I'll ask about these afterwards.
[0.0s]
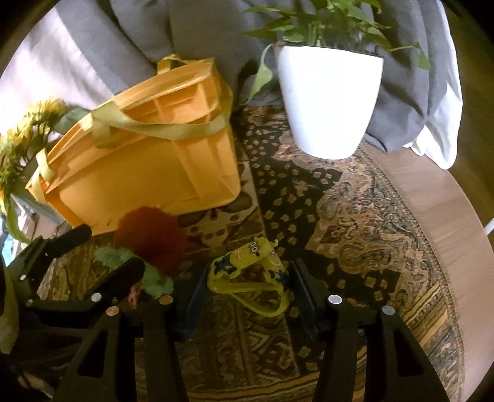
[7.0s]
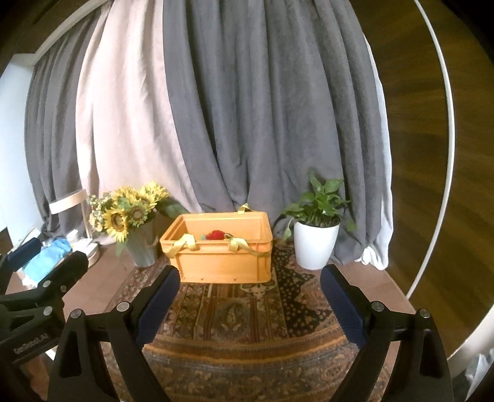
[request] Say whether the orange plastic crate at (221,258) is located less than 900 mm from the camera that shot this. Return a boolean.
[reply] True
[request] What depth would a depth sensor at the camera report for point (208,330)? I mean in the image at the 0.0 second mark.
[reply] 140 mm.
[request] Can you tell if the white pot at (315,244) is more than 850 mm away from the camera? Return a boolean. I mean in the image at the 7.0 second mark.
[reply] False
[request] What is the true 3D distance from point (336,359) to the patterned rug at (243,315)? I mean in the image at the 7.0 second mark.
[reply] 237 mm.
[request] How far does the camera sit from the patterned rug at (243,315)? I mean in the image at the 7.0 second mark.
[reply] 403 mm.
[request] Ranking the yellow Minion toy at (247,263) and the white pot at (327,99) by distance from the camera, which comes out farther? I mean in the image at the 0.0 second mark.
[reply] The white pot.
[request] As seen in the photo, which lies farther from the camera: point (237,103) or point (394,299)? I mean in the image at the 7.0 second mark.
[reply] Point (237,103).
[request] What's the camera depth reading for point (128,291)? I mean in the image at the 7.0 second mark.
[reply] 447 mm.
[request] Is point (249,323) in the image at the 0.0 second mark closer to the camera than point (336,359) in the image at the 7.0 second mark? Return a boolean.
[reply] True
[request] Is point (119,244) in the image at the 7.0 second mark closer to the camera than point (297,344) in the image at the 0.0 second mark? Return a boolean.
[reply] False
